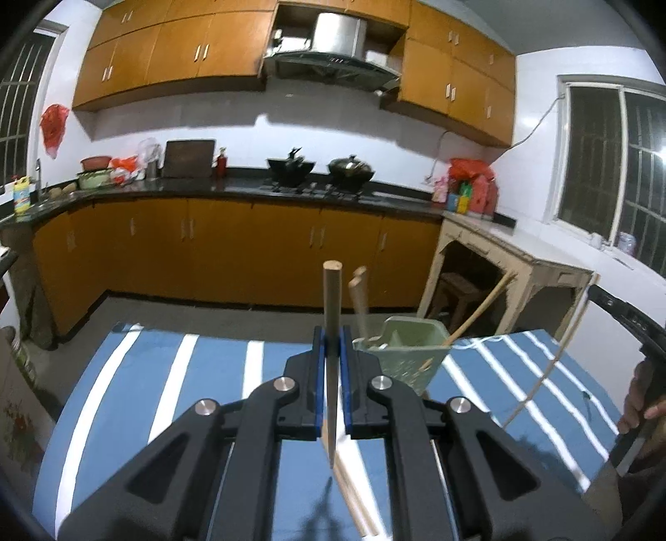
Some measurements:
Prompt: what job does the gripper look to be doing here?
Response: It looks like it's picking up wooden sticks and putting them in the green container.

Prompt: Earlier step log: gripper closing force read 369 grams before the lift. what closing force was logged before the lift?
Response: The logged closing force was 369 grams.

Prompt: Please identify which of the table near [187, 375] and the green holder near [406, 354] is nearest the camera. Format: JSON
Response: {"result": "green holder"}

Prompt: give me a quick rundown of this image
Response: A gripper holds a wooden stick over a striped cloth with a green container on it, in a kitchen with a stove, a range hood and a curved run of cabinets.

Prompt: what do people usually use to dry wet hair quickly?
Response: A hair dryer

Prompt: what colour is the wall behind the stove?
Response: The wall behind the stove is white.

